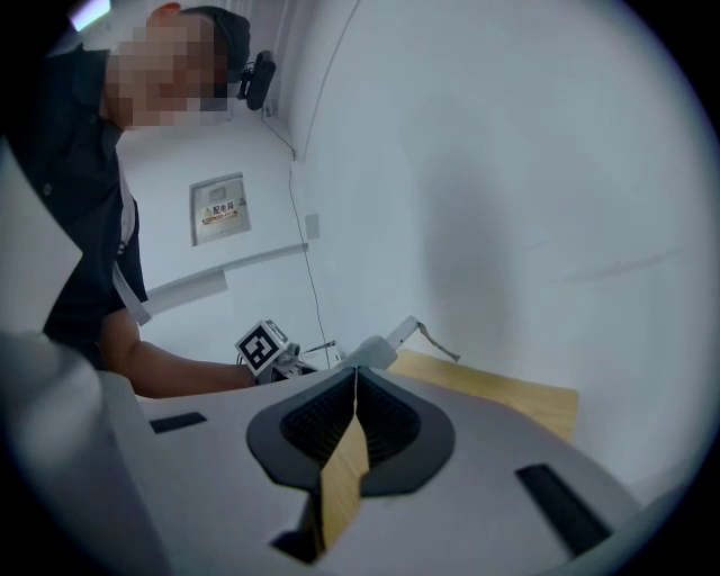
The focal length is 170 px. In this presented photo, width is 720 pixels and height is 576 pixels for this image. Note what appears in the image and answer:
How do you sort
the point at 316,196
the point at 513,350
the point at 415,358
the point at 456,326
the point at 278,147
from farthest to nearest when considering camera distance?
1. the point at 278,147
2. the point at 316,196
3. the point at 415,358
4. the point at 456,326
5. the point at 513,350

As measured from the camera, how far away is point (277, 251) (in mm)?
1194

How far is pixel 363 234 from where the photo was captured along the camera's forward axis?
721 mm

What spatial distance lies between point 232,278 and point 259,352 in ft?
3.769

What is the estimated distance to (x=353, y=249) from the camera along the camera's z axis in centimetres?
82.8

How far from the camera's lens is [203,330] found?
39.64 inches

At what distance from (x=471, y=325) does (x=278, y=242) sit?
4.168 feet

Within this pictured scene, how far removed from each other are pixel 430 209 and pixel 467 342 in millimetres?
377

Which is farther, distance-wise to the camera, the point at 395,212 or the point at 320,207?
the point at 320,207

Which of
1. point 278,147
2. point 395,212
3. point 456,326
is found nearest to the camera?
point 456,326

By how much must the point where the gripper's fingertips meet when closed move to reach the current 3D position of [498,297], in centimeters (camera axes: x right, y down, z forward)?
(31.4, -2.7, 20.8)

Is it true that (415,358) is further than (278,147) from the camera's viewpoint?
No

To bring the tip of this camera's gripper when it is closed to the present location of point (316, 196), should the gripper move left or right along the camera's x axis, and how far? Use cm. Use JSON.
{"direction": "left", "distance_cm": 28.4}

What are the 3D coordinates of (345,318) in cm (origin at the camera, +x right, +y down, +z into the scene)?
(-9.4, 22.5, 113.6)

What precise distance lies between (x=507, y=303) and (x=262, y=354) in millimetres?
480

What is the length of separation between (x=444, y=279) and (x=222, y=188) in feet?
5.546

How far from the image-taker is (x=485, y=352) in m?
0.368

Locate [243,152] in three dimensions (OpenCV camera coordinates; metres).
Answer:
(-1.031, -1.184, 1.099)

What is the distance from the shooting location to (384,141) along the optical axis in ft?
1.483

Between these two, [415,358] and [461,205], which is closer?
[461,205]

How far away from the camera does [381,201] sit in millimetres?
564

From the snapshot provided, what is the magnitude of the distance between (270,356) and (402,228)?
49.1cm

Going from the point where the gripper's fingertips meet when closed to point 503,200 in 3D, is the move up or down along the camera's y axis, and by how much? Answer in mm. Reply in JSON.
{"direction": "up", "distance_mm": 217}

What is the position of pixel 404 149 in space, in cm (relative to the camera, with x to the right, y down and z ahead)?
(12.8, -39.5, 40.5)

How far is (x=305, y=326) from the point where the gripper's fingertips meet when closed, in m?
1.239

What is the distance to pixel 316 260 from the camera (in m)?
1.311

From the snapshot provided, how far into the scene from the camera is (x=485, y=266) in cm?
32.7
